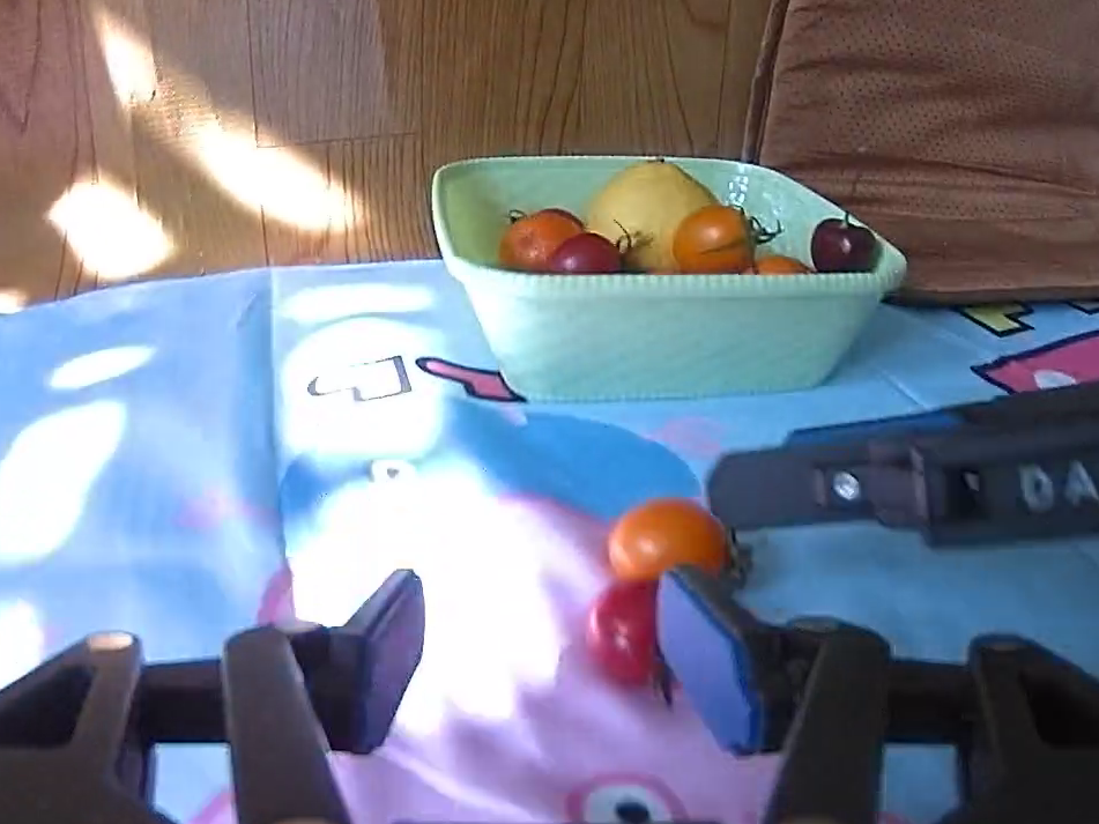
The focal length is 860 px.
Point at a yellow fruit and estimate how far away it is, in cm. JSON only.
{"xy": [647, 199], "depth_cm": 35.2}
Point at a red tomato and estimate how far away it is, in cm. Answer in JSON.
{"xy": [619, 631], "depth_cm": 19.1}
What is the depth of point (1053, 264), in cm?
44.9
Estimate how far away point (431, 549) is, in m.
0.231
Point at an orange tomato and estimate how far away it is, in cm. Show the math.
Location: (669, 537)
Endpoints: (607, 544), (727, 533)
Apparent size = √((727 − 607)² + (544 − 533)²) = 121 px
Real size ≈ 3.1 cm
Distance from the camera = focal length × real size ÷ apparent size = 860 × 3.1 ÷ 121 = 22.0 cm
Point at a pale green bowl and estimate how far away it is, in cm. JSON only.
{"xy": [656, 331], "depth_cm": 28.6}
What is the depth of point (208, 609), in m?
0.204
